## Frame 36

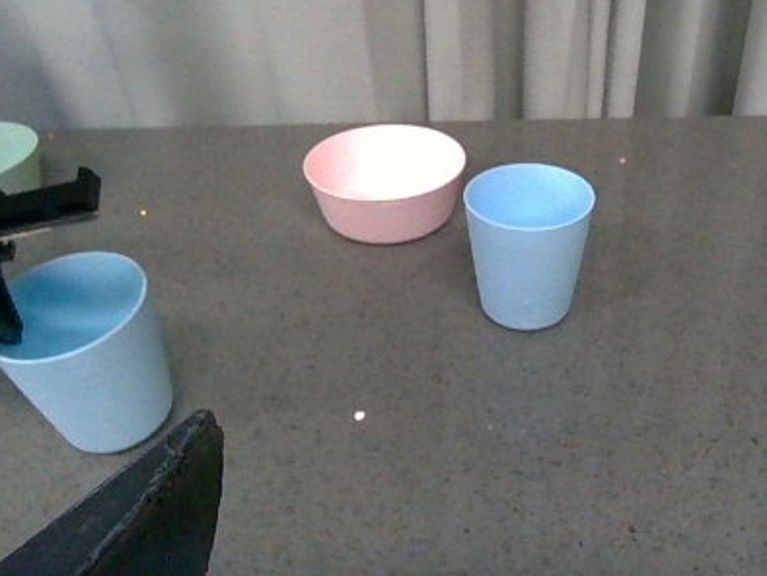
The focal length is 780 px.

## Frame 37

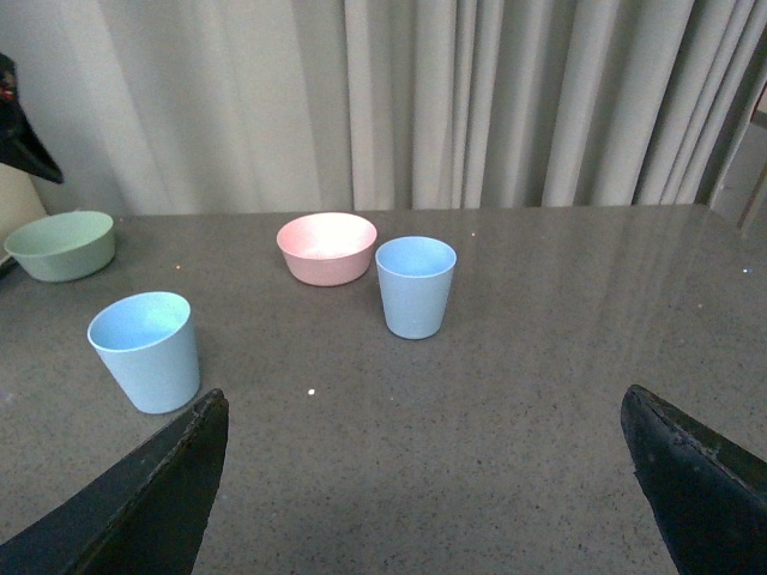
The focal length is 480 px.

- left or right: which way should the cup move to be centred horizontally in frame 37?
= right
